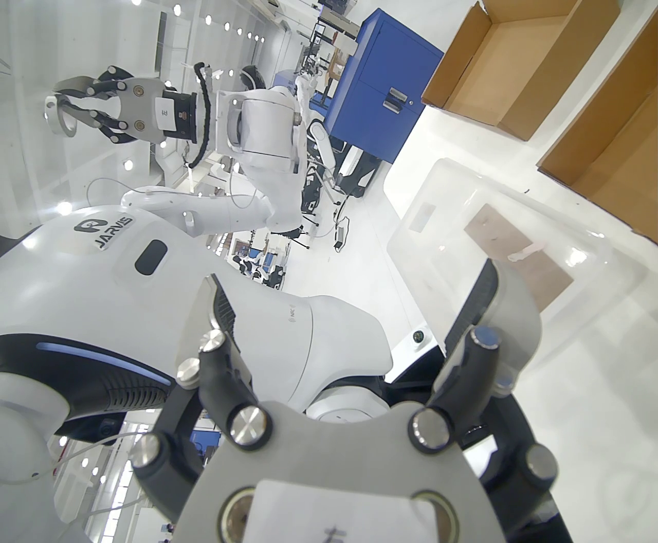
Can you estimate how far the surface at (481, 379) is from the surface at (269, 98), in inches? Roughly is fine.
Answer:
15 in
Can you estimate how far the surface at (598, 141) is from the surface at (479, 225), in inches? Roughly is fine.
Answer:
7 in
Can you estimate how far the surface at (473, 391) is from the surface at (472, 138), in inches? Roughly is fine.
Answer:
22 in
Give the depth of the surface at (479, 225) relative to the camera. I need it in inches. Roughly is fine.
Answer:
16 in
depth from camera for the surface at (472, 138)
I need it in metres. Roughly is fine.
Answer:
0.49 m
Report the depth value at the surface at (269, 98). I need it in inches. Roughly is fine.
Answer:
13 in
